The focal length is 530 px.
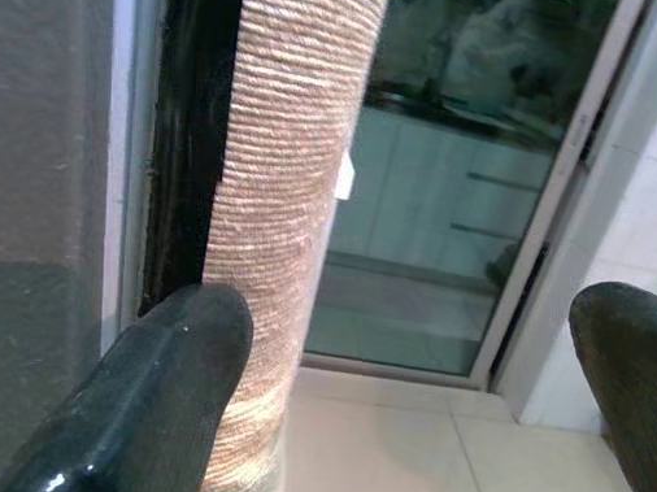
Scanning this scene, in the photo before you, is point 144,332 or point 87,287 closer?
point 144,332

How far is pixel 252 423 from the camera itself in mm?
121

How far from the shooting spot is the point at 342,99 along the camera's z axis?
10.1 centimetres

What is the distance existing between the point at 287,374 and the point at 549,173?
1.214 meters

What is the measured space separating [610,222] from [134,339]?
1.222m

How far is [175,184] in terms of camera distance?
9.4 cm

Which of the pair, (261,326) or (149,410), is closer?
(149,410)

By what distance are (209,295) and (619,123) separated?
1.261m

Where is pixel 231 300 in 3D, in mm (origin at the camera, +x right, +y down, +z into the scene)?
(-16, 9, 91)

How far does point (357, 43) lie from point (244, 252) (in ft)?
0.145

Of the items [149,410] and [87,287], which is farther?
[87,287]

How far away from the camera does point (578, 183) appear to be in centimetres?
119.8

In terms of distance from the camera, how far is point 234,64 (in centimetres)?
8.6

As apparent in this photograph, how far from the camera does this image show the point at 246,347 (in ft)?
0.310

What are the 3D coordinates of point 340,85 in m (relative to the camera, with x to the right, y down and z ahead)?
(0.002, -0.030, 0.099)

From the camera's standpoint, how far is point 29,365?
10.9cm

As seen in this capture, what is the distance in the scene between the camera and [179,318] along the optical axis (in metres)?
0.080

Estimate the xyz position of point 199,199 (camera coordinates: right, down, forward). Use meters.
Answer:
(-0.023, -0.008, 0.095)

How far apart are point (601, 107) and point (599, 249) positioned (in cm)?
32.0

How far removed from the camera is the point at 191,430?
0.244 feet

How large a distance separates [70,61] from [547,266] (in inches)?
51.89
